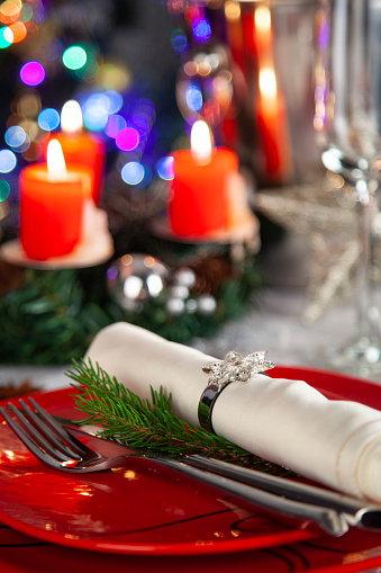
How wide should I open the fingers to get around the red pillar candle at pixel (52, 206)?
The red pillar candle at pixel (52, 206) is approximately 0.052 metres in width.
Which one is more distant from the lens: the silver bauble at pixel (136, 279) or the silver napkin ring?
Given the silver bauble at pixel (136, 279) and the silver napkin ring, the farther one from the lens is the silver bauble.
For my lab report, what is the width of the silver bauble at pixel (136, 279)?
The silver bauble at pixel (136, 279) measures 0.041 metres across.
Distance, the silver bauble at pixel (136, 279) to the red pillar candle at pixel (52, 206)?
In the real scene, the silver bauble at pixel (136, 279) and the red pillar candle at pixel (52, 206) are separated by 0.102 metres, point to point.
